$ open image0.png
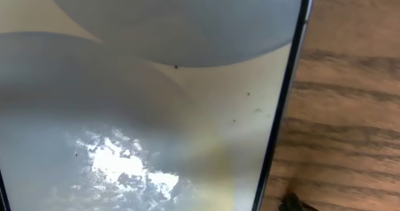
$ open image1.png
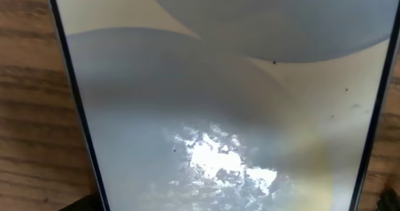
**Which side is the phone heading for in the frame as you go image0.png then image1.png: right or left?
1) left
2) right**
2

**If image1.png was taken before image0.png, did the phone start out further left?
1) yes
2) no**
2

